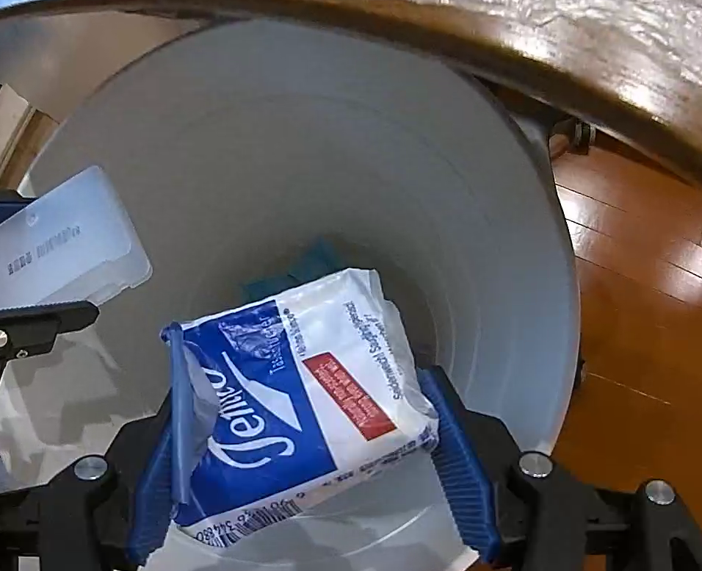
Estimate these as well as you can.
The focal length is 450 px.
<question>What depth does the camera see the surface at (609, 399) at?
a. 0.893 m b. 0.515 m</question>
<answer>a. 0.893 m</answer>
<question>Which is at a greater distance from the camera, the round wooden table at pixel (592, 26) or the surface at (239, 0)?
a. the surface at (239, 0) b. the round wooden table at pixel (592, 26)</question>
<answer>a. the surface at (239, 0)</answer>
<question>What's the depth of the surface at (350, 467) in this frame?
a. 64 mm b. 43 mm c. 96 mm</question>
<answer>c. 96 mm</answer>
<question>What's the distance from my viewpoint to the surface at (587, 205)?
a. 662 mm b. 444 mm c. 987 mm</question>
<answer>c. 987 mm</answer>
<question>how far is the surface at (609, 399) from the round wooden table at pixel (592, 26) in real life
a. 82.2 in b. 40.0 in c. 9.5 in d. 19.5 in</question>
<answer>b. 40.0 in</answer>
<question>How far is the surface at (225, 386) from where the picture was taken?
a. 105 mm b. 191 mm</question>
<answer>a. 105 mm</answer>
